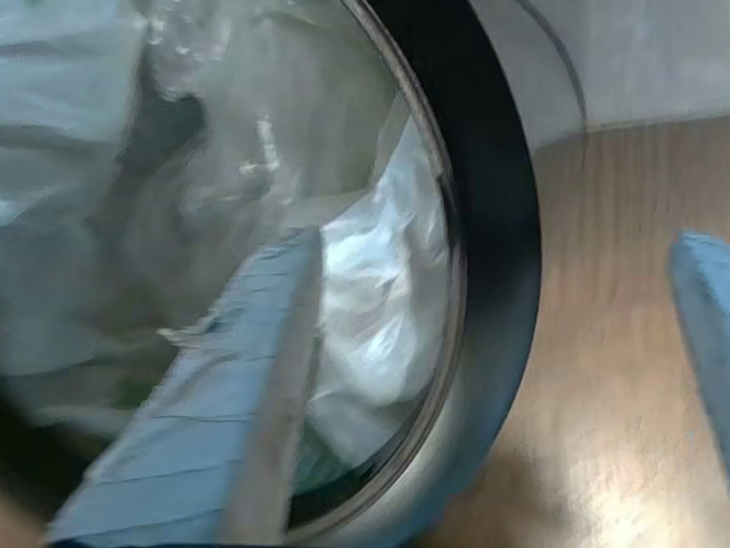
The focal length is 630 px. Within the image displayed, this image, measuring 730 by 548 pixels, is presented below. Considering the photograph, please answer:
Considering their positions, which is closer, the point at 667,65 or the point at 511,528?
the point at 667,65

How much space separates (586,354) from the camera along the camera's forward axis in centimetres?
45.6

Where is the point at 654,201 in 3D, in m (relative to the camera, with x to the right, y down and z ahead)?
(0.203, -0.051, 0.420)

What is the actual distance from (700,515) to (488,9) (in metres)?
0.414

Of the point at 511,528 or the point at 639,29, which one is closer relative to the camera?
the point at 639,29

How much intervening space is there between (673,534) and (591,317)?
0.195 m

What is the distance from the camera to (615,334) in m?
0.446

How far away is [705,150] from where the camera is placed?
40.2cm

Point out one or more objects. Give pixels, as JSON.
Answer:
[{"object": "trash bag", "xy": [105, 172]}]

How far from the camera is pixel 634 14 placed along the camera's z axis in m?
0.398

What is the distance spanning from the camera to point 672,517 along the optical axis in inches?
18.44

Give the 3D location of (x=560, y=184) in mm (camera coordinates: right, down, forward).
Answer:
(140, -64, 438)

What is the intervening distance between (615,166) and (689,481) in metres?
0.252

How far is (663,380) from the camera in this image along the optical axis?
0.443m

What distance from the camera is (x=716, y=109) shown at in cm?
39.4

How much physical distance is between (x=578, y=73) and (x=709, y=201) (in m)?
0.127

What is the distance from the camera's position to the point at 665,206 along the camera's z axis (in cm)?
41.8
